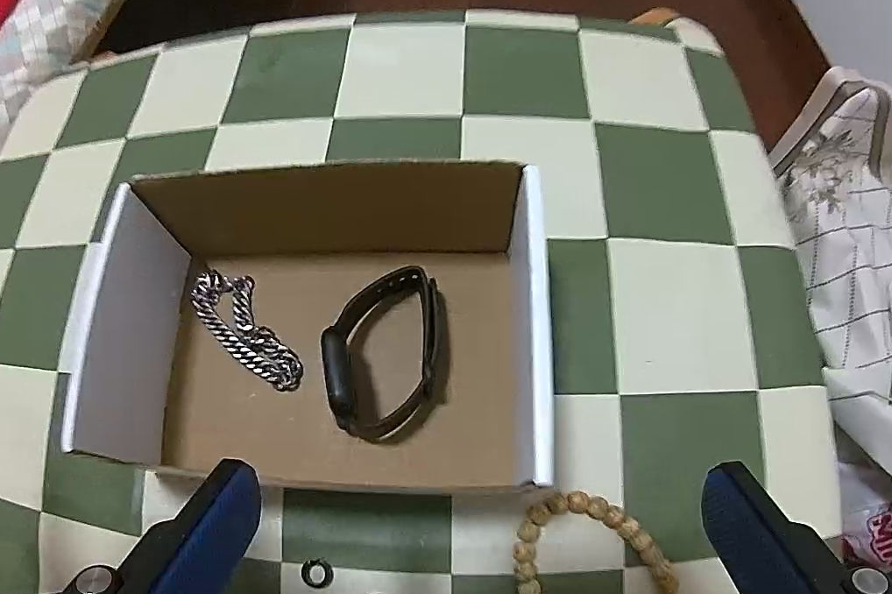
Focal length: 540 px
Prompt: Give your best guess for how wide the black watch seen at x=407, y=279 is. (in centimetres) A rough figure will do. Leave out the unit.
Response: 5

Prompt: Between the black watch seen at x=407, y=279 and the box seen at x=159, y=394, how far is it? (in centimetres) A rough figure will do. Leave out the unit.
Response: 13

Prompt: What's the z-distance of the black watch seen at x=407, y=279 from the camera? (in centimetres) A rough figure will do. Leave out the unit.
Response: 25

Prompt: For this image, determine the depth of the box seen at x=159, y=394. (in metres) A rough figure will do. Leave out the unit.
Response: 0.23

